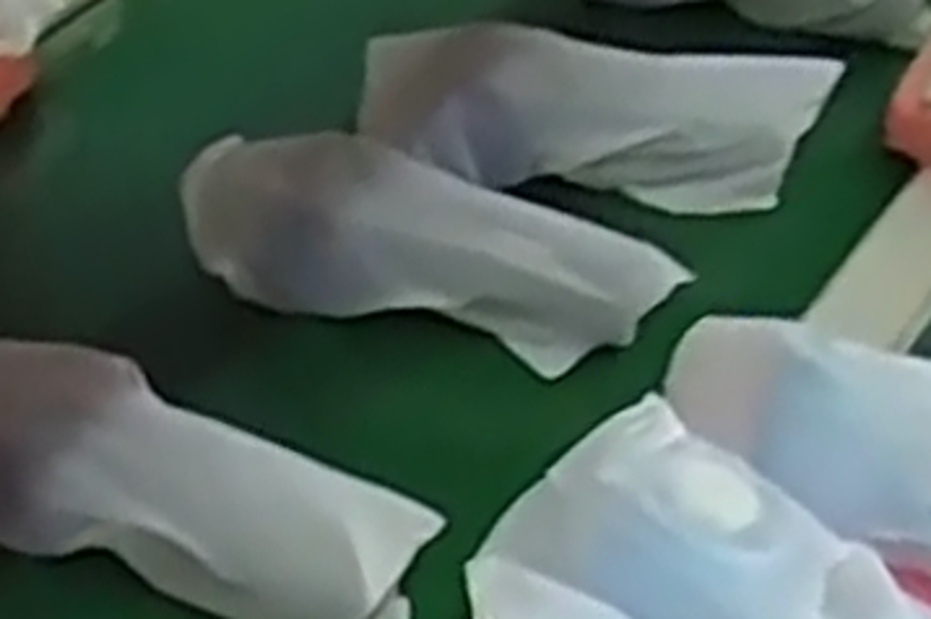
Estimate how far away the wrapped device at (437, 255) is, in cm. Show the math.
Opposite edges: (180, 184), (659, 304)
True size ≈ 19.7 cm
Apparent size = √((659 − 180)² + (304 − 184)²) = 494 px
Focal length ≈ 1770 px
Distance = focal length × true size / apparent size = 1770 × 19.7 / 494 = 70.6 cm
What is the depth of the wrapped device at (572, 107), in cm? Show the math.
Opposite edges: (361, 92), (801, 138)
True size ≈ 19.3 cm
Apparent size = √((801 − 361)² + (138 − 92)²) = 442 px
Distance = focal length × true size / apparent size = 1770 × 19.3 / 442 = 77.3 cm
